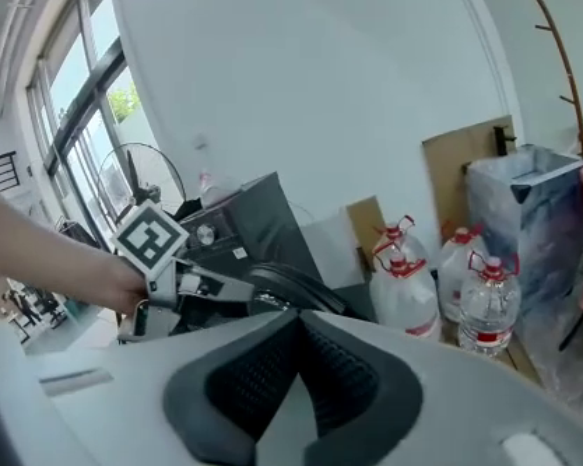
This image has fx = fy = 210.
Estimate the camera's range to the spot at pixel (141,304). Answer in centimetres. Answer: approx. 21.3cm
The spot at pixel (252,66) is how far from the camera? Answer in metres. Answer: approx. 0.993m
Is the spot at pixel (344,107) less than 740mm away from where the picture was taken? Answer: no
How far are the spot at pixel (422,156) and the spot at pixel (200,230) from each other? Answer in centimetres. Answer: approx. 115.8cm
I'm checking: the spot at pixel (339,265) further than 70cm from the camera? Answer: yes
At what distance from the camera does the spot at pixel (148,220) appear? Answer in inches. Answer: approx. 8.3in
